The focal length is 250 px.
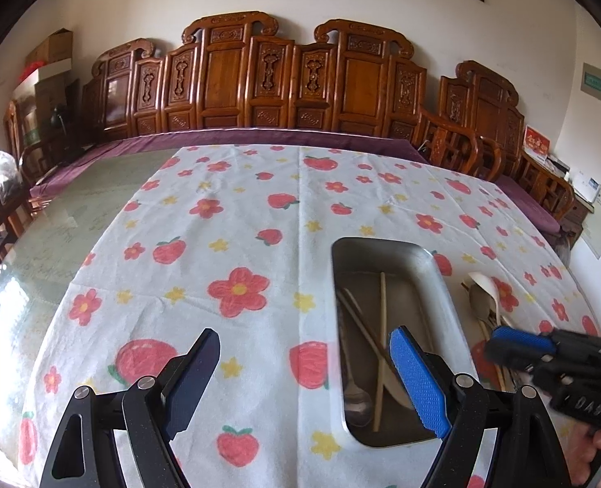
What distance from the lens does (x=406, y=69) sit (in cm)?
101.0

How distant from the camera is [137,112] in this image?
1.10 m

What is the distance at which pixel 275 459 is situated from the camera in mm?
144

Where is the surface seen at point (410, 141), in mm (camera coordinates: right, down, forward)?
(590, -570, 1199)

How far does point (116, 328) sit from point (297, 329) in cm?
20.7

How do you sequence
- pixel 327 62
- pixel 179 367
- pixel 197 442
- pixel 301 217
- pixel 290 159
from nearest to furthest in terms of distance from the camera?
pixel 179 367, pixel 197 442, pixel 301 217, pixel 290 159, pixel 327 62

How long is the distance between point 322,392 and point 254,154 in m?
0.54

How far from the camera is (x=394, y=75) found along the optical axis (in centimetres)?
103.5

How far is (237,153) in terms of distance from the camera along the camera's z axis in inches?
23.11

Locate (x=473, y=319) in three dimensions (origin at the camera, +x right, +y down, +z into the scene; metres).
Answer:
(0.224, 0.093, 0.259)

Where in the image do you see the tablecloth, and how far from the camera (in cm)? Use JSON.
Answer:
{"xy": [241, 239], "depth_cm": 34.1}

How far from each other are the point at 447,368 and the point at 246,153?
60.9cm

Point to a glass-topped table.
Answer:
[60,239]

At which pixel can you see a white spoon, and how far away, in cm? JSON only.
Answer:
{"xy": [487, 284], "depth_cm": 26.4}

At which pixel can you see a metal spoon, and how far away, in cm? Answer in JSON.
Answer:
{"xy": [353, 395], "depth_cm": 19.1}

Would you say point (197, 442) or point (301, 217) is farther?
point (301, 217)

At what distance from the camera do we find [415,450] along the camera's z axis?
147 millimetres

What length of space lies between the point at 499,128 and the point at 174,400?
181.7cm

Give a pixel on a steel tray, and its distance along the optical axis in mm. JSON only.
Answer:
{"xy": [431, 292], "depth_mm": 253}

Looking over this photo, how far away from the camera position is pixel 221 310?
25.2 centimetres

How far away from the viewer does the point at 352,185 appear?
1.597 ft

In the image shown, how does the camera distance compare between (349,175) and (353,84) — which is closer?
(349,175)
